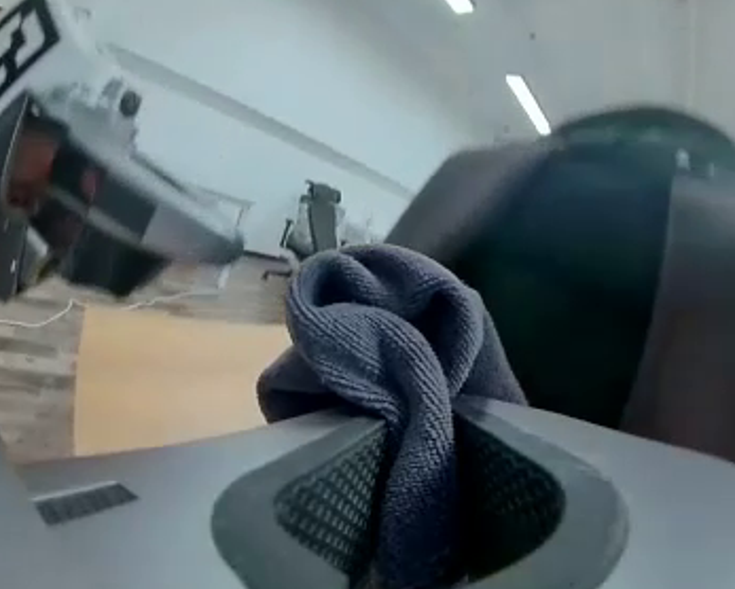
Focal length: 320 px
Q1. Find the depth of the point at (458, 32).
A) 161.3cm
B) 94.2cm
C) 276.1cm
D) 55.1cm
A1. C

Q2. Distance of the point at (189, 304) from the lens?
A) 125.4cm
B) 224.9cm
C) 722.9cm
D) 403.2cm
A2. B

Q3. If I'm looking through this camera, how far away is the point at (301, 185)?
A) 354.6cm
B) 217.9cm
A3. A

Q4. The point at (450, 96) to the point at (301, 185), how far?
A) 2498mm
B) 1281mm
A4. A

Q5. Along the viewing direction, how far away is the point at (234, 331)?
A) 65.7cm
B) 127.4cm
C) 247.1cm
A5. A

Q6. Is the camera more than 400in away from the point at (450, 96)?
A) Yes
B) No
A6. B

